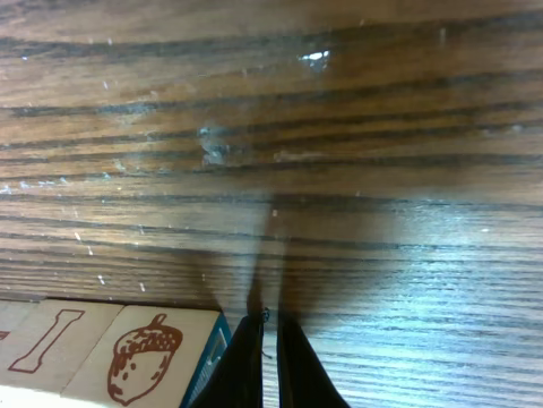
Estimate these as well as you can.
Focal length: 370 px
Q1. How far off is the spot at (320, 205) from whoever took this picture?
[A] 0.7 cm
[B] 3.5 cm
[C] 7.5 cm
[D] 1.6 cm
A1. C

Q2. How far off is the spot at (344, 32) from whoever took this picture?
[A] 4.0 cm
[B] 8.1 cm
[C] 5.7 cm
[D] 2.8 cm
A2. C

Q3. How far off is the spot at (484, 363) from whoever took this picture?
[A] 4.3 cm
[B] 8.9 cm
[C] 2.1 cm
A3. B

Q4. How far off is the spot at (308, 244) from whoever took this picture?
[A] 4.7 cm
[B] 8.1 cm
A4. B

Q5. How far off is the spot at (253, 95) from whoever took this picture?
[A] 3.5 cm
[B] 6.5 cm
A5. B

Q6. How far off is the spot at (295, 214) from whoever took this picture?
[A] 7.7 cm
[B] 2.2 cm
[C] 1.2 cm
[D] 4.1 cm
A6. A

